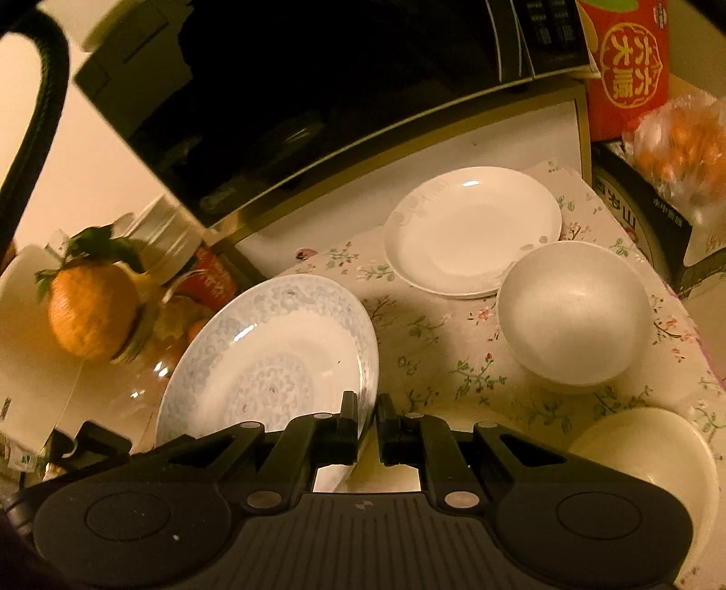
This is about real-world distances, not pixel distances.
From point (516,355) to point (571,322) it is 74 mm.
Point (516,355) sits 202 mm from the camera.
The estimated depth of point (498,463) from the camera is 67 mm.
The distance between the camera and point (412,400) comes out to 257 mm.
